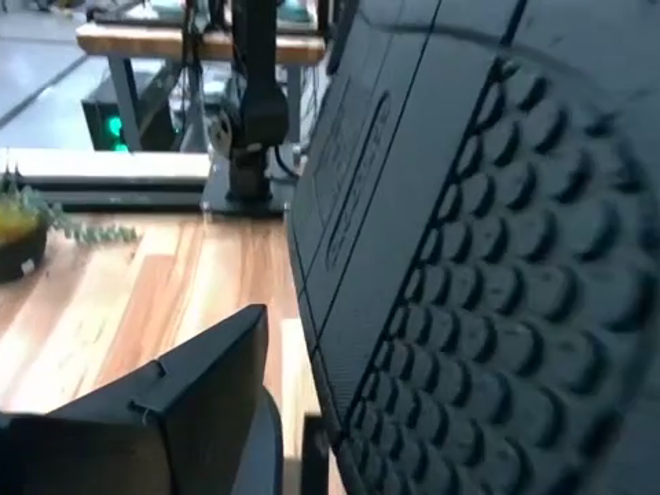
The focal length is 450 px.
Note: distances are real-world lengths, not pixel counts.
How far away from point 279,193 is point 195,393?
0.585 m

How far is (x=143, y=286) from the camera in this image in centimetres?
51.2

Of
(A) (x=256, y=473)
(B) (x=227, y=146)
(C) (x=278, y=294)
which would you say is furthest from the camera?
(B) (x=227, y=146)

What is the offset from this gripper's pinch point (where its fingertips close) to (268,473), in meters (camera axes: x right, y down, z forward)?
(-0.040, 0.068, 0.064)

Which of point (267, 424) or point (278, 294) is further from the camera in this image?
point (278, 294)

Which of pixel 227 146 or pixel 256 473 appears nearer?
pixel 256 473

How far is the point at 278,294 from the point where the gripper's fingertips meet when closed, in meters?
0.409

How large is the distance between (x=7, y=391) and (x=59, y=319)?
86mm

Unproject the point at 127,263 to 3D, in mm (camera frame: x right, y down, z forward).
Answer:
(-240, 19, 541)

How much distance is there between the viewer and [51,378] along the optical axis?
0.409m

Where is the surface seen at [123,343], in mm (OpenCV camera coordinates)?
(-203, 94, 446)

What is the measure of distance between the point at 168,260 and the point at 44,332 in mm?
148

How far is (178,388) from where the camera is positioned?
66 mm

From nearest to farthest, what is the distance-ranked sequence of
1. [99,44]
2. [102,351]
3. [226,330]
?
[226,330], [102,351], [99,44]

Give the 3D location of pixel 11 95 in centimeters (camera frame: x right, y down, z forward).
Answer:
(-220.4, -105.4, 319.1)

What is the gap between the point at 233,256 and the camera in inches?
22.18

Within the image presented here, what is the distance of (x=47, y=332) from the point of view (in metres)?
0.452

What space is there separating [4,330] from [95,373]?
114mm

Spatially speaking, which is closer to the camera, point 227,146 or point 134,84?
point 227,146

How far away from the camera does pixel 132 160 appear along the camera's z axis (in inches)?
28.92

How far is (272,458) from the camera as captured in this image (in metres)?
0.178

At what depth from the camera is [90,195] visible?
638 mm

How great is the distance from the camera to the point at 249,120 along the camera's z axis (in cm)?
57.4

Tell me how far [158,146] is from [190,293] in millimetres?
1722

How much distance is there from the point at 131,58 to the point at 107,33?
0.098 meters

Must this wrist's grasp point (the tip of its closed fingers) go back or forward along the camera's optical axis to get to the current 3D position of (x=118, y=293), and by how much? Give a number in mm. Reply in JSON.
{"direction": "forward", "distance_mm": 391}

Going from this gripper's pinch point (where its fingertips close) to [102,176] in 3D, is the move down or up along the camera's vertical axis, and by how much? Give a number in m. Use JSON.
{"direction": "up", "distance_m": 0.125}
